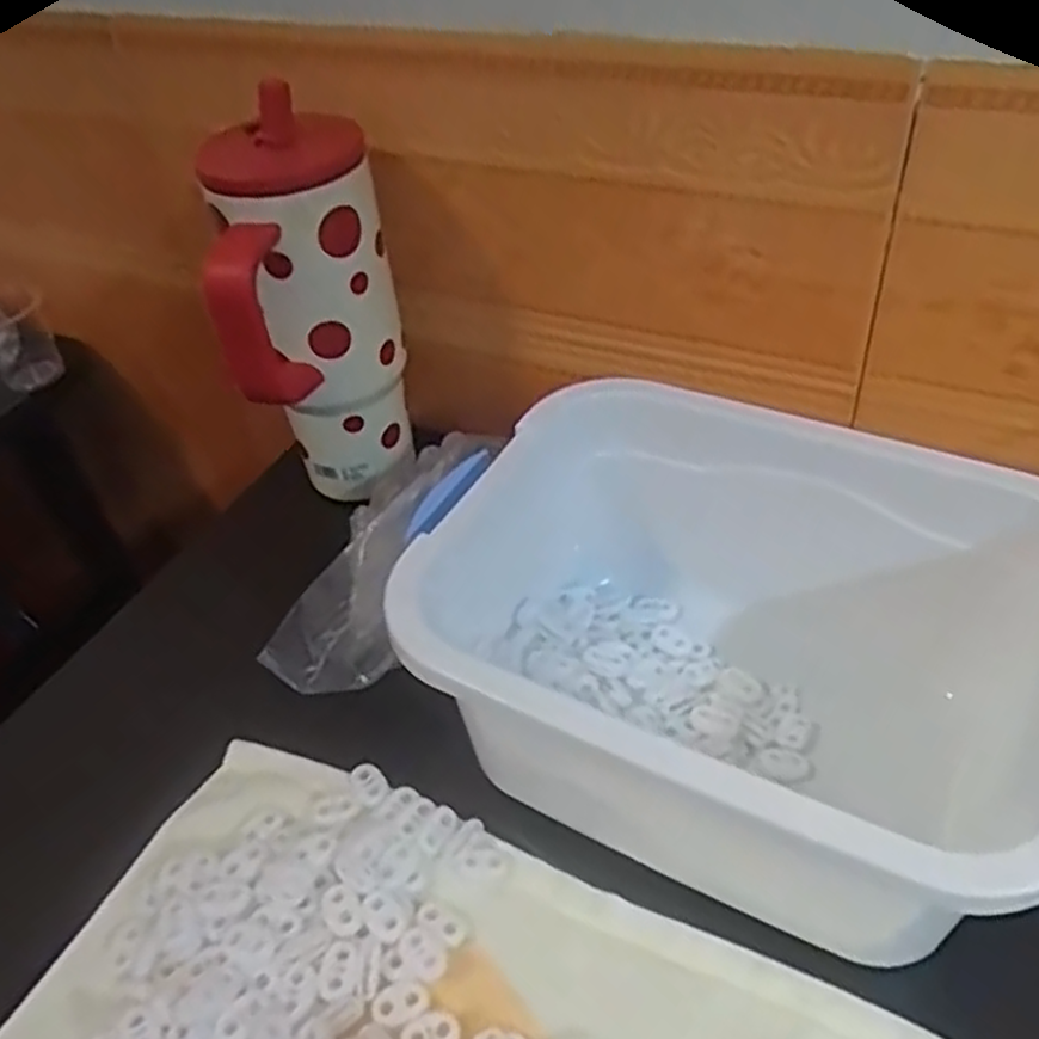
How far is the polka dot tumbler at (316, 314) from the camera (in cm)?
50.5
